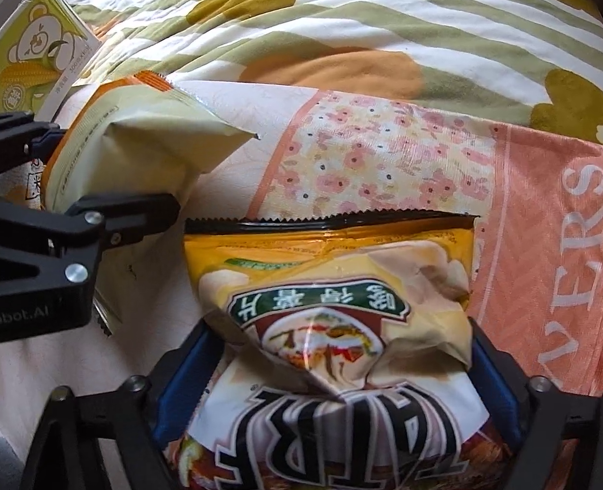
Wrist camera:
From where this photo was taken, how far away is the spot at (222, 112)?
~15.9 cm.
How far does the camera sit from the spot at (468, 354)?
~7.6 cm.
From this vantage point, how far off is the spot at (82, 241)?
~7.9 cm.
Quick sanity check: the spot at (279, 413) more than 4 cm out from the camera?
Yes.
